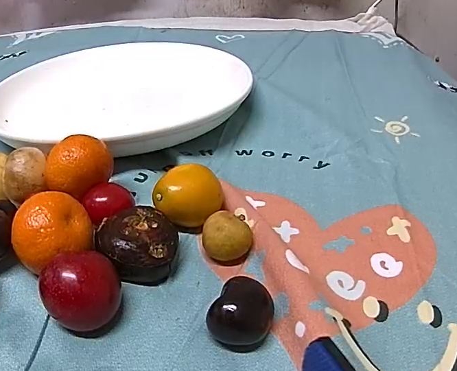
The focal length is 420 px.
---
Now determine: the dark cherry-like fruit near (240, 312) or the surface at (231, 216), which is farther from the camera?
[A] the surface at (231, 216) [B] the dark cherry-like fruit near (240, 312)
[A]
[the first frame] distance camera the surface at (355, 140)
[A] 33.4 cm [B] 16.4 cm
[A]
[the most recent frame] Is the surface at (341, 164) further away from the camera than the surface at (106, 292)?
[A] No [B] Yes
[B]
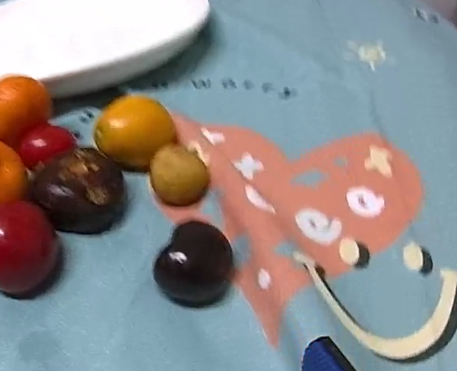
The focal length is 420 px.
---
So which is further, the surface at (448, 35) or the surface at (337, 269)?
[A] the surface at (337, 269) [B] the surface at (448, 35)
[B]
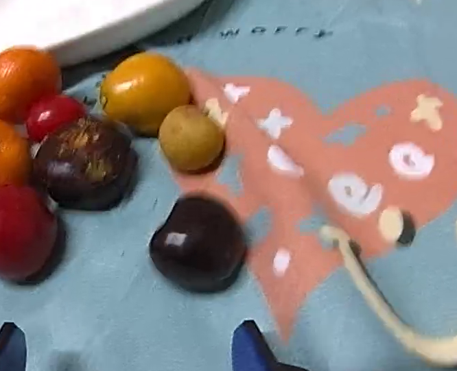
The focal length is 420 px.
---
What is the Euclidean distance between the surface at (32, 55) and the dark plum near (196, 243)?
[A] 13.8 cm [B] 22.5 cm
[A]
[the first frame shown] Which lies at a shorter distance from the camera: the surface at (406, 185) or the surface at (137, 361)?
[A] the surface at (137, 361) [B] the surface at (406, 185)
[A]
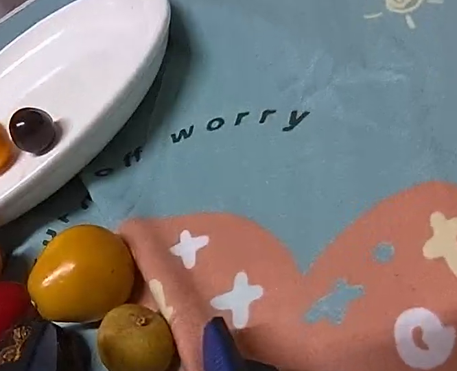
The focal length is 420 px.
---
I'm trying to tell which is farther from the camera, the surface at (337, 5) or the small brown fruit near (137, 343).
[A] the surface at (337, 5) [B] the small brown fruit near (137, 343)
[A]
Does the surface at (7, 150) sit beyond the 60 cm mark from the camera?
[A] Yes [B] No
[B]
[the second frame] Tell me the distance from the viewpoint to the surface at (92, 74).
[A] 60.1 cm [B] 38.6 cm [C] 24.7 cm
[C]
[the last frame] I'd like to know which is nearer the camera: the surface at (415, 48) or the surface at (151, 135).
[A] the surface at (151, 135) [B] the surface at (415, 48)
[B]
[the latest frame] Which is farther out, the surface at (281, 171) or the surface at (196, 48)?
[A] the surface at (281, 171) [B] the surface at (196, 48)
[B]
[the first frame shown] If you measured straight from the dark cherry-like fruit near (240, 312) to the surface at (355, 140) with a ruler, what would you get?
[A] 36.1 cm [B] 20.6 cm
[B]
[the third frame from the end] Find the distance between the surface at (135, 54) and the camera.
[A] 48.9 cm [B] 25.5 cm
[B]
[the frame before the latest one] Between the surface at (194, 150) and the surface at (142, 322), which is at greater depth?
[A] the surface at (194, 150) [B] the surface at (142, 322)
[A]
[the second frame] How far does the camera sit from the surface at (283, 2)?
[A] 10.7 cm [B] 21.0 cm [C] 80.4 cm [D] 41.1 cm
[D]
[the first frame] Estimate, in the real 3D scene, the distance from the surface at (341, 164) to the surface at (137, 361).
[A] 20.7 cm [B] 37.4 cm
[A]
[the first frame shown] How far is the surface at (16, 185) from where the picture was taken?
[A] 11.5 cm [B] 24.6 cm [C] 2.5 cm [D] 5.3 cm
[B]
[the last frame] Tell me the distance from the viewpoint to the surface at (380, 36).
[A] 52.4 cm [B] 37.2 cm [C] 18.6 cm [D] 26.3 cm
[C]
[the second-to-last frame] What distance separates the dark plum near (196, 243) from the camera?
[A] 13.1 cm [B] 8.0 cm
[A]
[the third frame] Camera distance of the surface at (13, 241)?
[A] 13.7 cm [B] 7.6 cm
[A]
